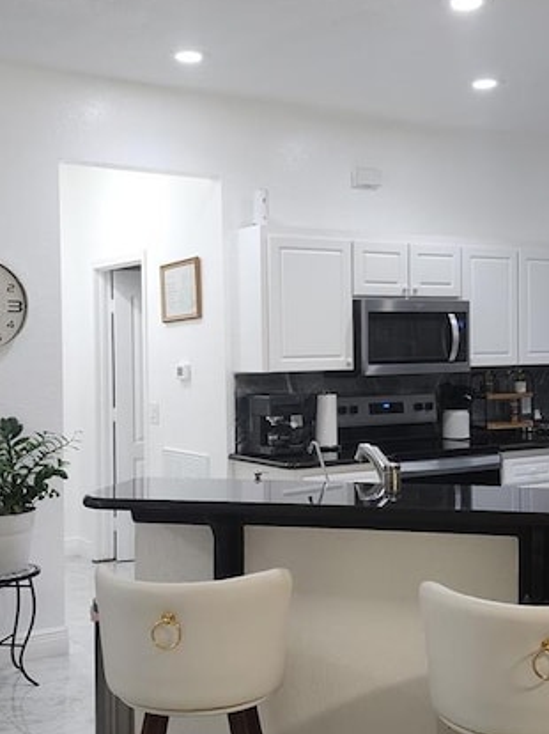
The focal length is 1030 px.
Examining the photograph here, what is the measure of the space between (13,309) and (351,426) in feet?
6.89

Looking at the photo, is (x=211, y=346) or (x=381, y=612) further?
(x=211, y=346)

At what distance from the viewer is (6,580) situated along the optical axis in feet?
14.7

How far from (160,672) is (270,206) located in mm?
3606

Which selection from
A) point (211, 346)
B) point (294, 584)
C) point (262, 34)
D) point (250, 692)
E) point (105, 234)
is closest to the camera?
point (250, 692)

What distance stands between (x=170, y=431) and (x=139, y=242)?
4.02 feet

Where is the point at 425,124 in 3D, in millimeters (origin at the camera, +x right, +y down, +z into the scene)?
(913, -1454, 6169)

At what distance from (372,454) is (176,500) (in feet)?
2.03

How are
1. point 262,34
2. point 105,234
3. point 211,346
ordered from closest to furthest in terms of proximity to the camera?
point 262,34
point 211,346
point 105,234

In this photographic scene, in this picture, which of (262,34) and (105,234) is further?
(105,234)

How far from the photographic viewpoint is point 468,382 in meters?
6.53

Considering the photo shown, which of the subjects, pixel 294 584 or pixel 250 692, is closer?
pixel 250 692

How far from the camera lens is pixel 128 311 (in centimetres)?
687

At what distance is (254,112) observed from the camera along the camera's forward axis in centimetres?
555

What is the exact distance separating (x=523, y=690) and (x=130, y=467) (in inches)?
197

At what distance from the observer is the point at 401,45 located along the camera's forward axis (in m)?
4.56

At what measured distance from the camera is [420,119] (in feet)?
19.8

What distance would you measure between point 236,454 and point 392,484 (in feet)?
8.68

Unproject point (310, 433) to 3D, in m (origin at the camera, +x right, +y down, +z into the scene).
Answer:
(0.20, 0.37, 5.76)

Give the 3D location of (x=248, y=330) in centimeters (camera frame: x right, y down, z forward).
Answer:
(-13, -19, 548)

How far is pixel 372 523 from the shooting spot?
2716 millimetres

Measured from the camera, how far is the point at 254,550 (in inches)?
115

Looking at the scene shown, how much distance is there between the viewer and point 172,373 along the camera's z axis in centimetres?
606
